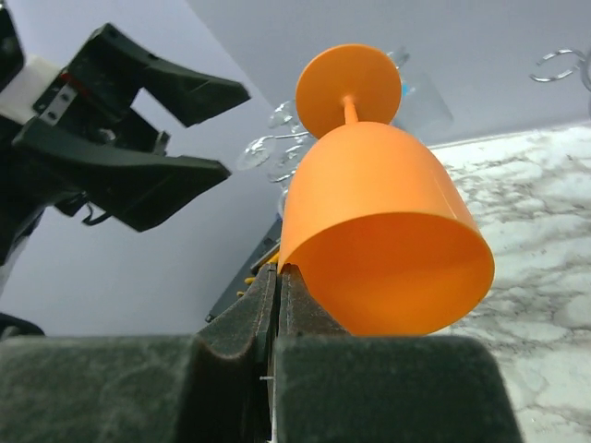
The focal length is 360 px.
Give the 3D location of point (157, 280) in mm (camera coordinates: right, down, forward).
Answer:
(-334, 133, 856)

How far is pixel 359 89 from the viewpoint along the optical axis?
242 millimetres

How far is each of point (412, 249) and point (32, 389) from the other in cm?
16.0

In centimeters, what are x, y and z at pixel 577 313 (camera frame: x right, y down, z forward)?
(34.7, 11.1, 44.3)

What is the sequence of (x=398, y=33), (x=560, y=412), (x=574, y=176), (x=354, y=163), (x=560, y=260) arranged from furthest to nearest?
(x=398, y=33)
(x=574, y=176)
(x=560, y=260)
(x=560, y=412)
(x=354, y=163)

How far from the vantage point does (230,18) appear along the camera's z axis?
894mm

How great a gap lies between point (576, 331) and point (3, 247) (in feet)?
2.032

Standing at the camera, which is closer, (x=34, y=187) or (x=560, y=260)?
(x=34, y=187)

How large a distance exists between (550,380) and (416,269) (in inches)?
14.84

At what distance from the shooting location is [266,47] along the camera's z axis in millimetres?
913

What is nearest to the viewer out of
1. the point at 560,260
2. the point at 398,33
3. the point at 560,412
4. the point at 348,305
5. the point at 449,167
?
the point at 348,305

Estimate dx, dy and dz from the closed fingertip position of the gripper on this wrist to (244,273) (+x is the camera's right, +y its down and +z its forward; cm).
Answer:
(-13.2, 10.7, 77.5)

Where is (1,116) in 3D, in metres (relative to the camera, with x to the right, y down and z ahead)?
(-0.190, -0.069, 0.229)

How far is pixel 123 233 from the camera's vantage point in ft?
2.657

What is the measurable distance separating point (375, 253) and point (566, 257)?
1.530 feet

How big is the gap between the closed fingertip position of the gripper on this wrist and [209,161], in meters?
0.124

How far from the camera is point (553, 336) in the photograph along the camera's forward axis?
44.2cm

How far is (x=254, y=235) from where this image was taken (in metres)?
1.030

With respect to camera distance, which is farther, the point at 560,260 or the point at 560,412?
the point at 560,260

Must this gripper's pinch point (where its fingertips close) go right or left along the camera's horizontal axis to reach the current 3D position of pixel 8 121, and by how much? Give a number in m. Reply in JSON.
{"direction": "left", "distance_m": 0.182}

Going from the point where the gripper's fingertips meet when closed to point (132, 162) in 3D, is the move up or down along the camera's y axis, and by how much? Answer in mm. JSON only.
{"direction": "up", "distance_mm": 59}

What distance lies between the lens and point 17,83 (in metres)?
0.235

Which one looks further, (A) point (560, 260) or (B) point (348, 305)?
(A) point (560, 260)

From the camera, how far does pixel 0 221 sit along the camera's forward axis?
0.306 m

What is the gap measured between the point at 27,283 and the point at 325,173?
2.592ft

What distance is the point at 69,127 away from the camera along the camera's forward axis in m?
0.257

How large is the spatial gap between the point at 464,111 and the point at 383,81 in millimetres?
623
